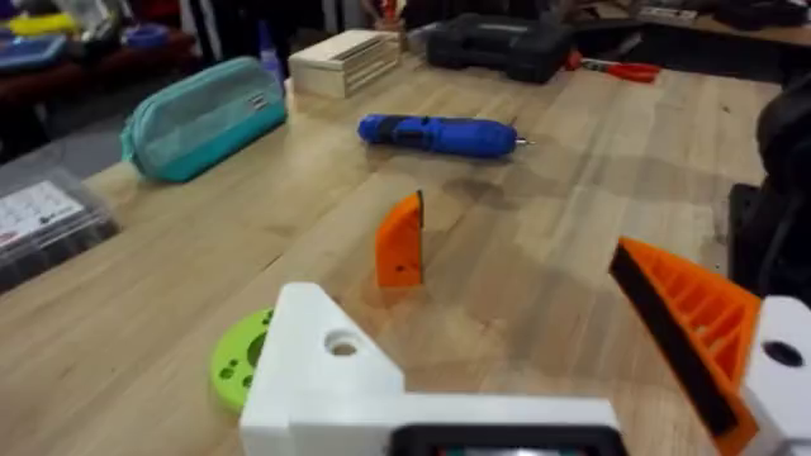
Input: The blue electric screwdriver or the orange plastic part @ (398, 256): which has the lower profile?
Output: blue electric screwdriver
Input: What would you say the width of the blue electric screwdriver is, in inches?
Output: 1.8
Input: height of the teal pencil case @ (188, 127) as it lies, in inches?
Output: 3.6
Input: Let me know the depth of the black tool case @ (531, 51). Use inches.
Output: 30.2
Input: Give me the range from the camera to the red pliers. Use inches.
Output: 31.4
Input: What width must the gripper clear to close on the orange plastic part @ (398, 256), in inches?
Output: 1.5
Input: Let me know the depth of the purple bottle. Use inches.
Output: 29.0
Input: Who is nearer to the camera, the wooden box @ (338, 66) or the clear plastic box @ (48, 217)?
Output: clear plastic box
